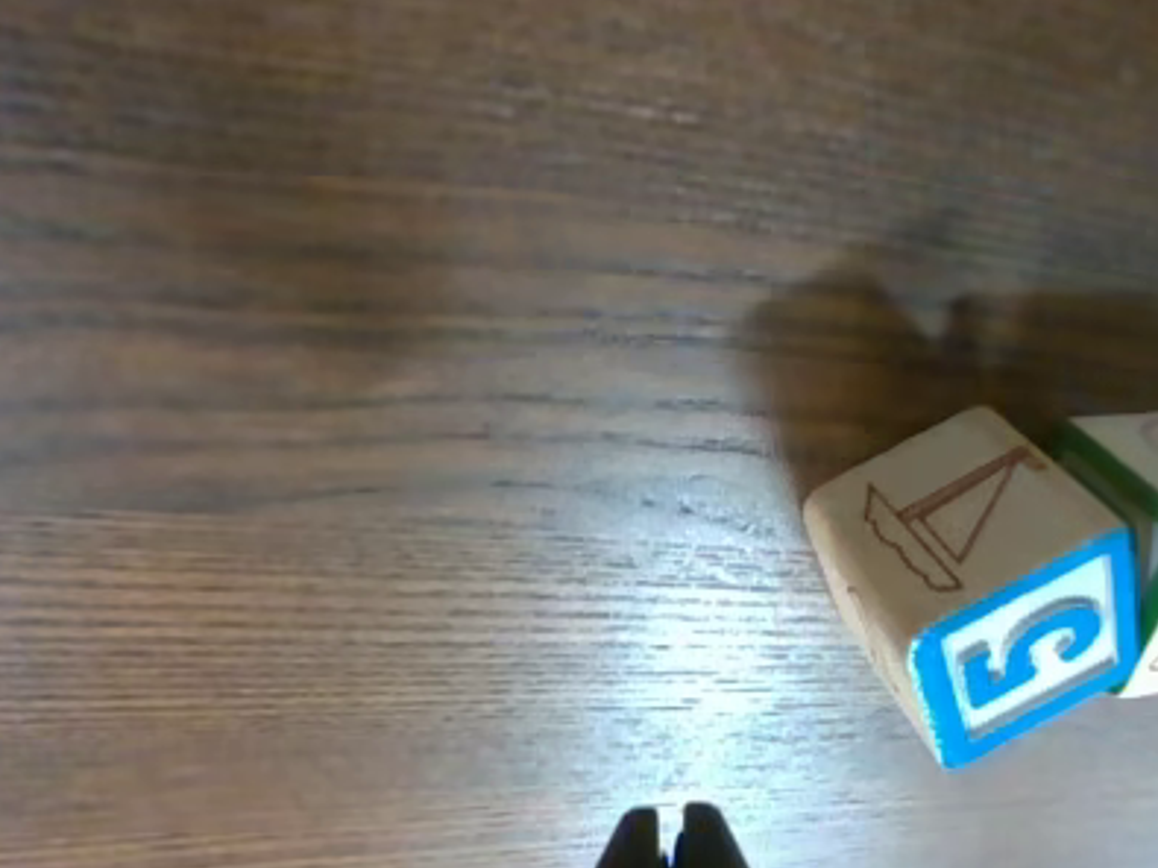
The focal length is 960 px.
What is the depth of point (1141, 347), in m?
0.135
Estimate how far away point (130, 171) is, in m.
0.086
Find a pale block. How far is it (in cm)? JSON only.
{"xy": [974, 549], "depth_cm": 11.2}
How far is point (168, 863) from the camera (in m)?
0.133
